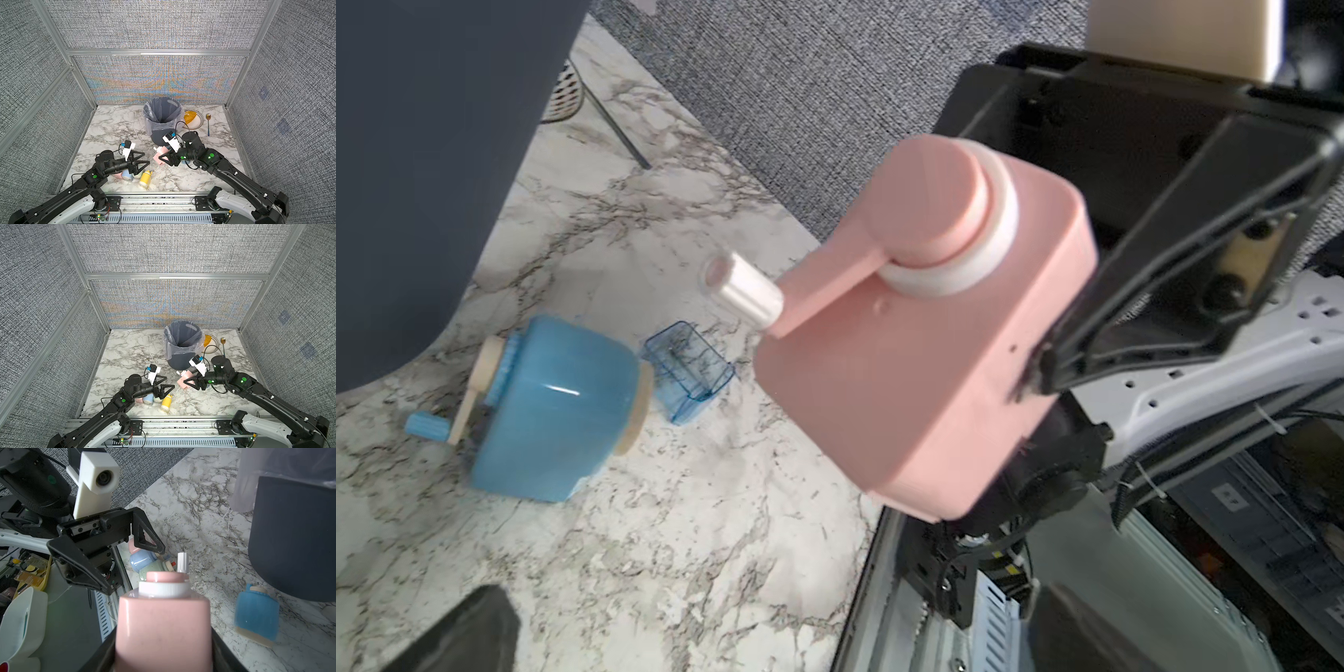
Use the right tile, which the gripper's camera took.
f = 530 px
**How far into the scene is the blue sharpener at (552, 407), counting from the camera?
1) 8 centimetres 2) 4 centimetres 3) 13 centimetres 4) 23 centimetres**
4

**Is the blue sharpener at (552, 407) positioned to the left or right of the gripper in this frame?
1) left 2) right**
1

